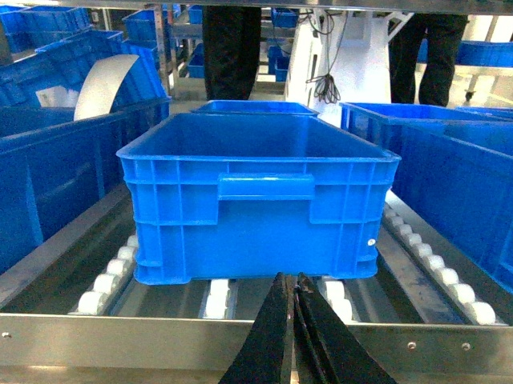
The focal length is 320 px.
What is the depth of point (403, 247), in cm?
57.1
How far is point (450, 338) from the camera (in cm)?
33.0
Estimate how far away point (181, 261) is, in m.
0.390
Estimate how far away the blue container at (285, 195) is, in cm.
37.1
